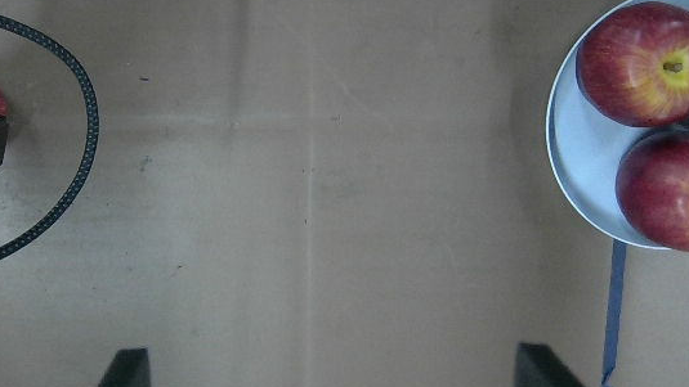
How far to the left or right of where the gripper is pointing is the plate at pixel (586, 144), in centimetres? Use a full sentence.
With respect to the gripper tips, the lateral displacement of the plate is 20.0 cm to the right.
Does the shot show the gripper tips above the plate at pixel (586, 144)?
No.
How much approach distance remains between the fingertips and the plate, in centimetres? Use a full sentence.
The plate lies ahead of the gripper tips, along the gripper axis, by 27.1 cm.
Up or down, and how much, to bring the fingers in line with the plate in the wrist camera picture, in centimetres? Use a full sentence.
Viewed through the wrist-mounted camera, the plate is displaced vertically from the gripper's boresight by 3.2 cm up.
